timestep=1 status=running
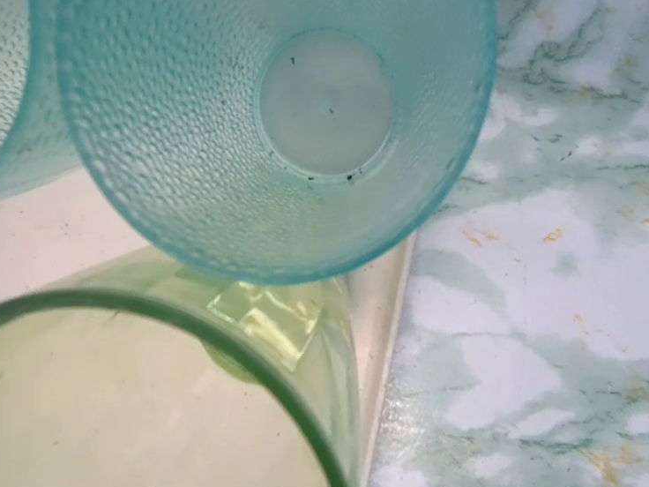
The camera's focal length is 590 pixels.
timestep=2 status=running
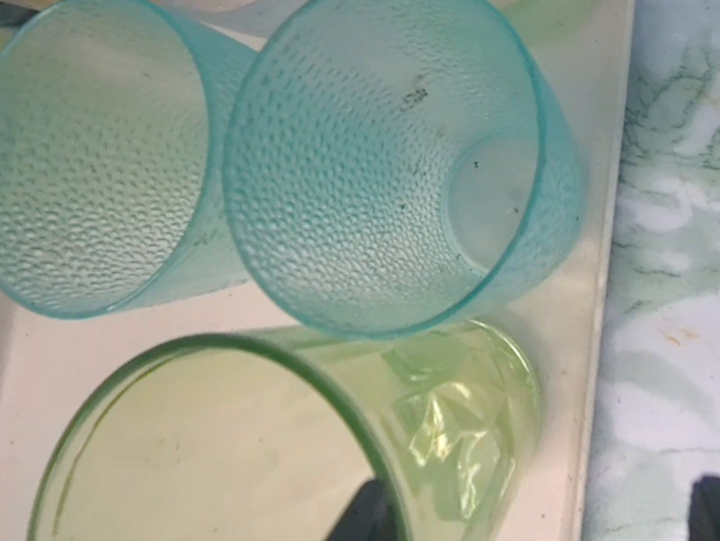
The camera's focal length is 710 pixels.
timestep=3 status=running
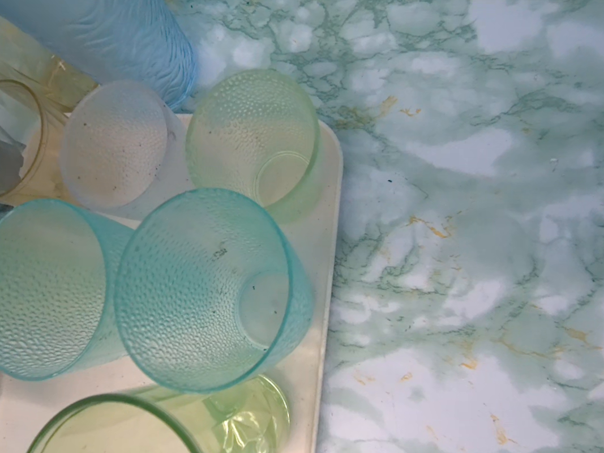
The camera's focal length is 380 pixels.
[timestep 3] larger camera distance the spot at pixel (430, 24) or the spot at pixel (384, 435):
spot at pixel (430, 24)
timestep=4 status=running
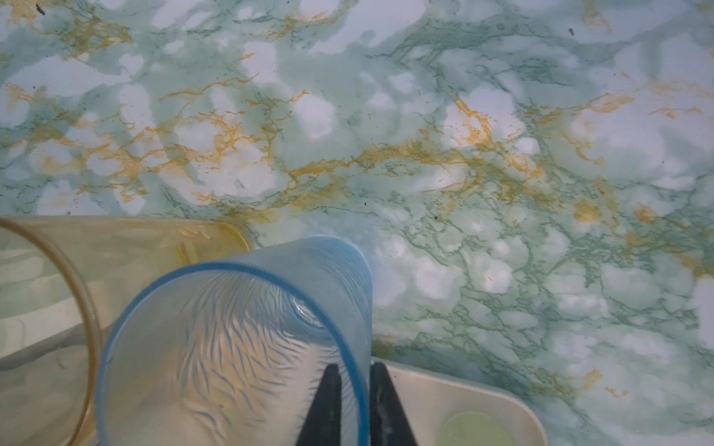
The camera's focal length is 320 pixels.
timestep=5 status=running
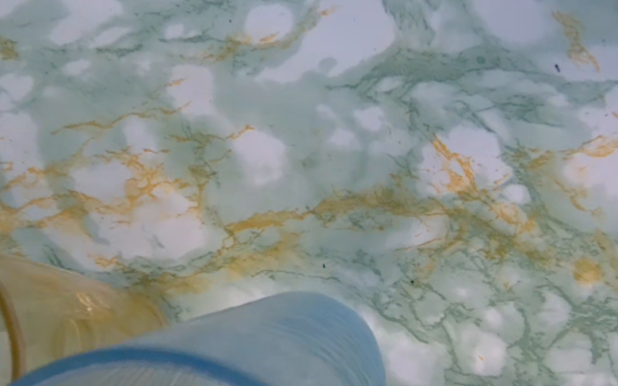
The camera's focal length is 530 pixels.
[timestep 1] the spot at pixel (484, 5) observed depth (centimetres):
10
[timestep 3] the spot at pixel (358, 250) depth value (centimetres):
26
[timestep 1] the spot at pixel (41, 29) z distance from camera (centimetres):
11
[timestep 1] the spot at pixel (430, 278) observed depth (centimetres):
23
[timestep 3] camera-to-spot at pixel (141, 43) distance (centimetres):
25
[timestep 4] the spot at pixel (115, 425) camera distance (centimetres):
10
